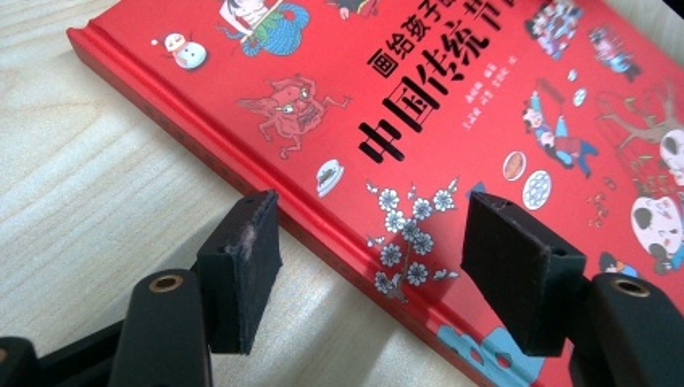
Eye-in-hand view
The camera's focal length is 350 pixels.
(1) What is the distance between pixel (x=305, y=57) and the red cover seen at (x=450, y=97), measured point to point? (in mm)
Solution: Approx. 51 mm
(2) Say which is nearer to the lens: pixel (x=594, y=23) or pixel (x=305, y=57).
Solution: Pixel (x=305, y=57)
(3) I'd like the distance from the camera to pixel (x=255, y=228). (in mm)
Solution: Approx. 74 mm
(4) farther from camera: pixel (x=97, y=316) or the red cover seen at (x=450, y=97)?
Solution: The red cover seen at (x=450, y=97)
